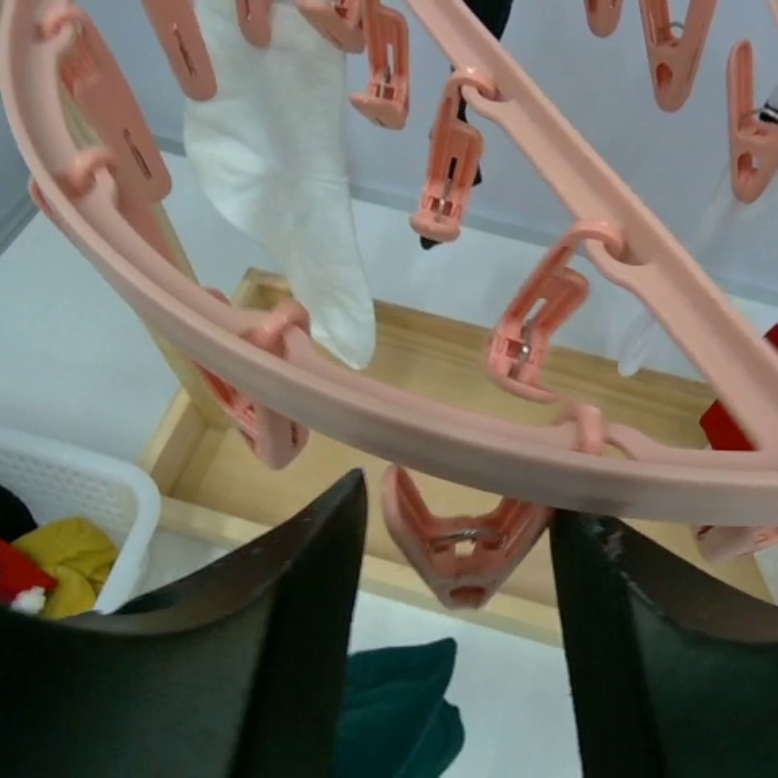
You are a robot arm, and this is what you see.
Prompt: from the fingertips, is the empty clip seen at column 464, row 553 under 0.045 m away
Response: Yes

